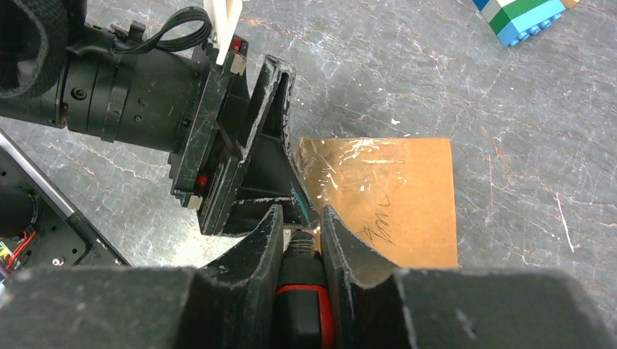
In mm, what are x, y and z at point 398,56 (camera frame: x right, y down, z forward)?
(116, -153, 410)

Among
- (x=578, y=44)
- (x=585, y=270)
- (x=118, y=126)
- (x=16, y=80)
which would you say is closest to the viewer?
(x=16, y=80)

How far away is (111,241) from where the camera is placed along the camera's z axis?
0.39 meters

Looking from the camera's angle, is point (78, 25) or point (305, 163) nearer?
point (78, 25)

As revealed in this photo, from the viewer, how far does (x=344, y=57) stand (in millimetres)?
412

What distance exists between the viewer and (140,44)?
157 millimetres

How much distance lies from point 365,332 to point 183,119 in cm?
15.3

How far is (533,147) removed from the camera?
15.21 inches

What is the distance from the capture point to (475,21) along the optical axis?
0.41 m

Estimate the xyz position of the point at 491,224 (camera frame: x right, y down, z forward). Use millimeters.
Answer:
(218, 59, 375)

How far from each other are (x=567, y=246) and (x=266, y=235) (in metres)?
0.42

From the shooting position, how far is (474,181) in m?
0.38

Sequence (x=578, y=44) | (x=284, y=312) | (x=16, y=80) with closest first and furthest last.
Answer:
(x=284, y=312) < (x=16, y=80) < (x=578, y=44)

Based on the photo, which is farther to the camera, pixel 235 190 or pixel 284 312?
pixel 235 190

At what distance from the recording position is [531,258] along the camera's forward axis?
367 millimetres

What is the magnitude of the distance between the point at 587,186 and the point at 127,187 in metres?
0.56

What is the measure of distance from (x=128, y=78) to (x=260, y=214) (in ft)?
0.34

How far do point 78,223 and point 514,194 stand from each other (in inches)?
21.18

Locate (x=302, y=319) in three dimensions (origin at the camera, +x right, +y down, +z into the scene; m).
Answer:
(-0.002, 0.042, 0.091)

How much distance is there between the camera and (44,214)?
387mm

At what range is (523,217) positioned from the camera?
1.228ft

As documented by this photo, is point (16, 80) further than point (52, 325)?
Yes

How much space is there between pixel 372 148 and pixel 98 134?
172 millimetres
